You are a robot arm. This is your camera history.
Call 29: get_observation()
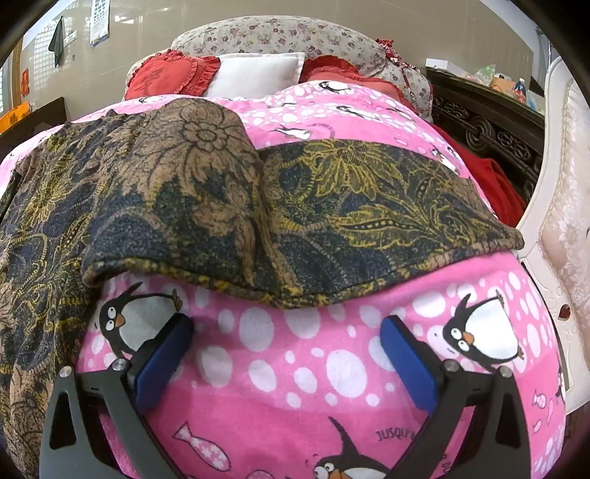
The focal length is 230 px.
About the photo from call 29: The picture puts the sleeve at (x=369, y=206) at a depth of 0.131 metres.
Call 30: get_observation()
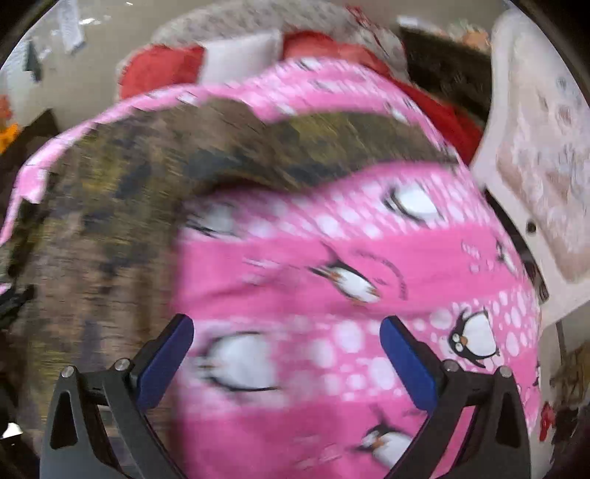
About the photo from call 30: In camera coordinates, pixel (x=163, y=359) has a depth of 0.072 metres.
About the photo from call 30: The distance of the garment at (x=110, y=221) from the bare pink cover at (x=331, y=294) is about 0.237 metres.
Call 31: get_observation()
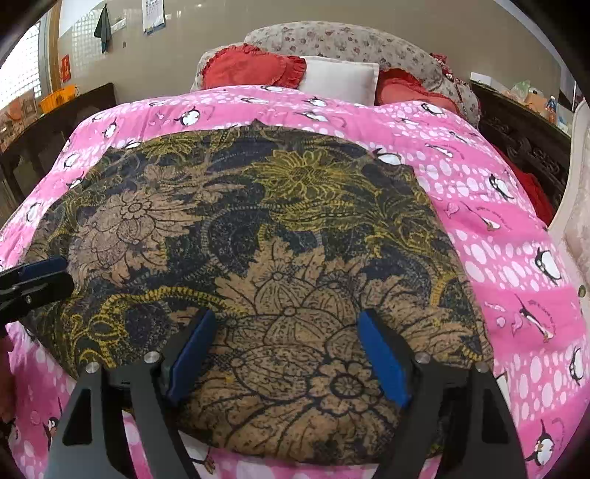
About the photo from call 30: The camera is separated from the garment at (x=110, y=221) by 0.192 metres.
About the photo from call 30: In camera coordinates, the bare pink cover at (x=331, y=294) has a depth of 0.150 metres.
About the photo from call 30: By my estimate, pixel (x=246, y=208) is 0.207 metres from the camera.
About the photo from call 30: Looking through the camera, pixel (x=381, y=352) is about 0.126 metres away.
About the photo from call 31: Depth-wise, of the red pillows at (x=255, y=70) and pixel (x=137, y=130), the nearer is pixel (x=137, y=130).
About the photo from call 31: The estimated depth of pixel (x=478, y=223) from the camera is 0.174 metres.
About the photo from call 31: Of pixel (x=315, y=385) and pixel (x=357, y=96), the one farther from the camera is pixel (x=357, y=96).
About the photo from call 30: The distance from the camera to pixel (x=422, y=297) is 0.137 metres.
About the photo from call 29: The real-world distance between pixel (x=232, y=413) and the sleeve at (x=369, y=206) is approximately 0.132 metres.
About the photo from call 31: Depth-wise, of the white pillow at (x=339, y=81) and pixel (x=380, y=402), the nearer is pixel (x=380, y=402).
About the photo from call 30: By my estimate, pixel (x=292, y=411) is 0.110 metres from the camera.
